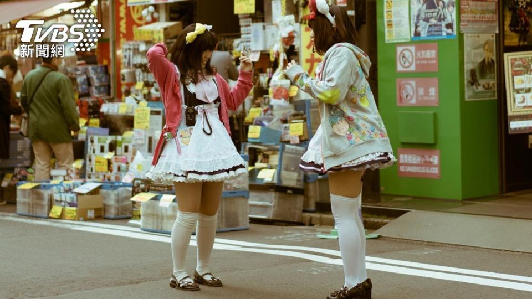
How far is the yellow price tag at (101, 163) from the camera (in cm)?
1296.9
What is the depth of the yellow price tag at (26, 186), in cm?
1146.1
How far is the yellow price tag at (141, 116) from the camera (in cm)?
1264.8
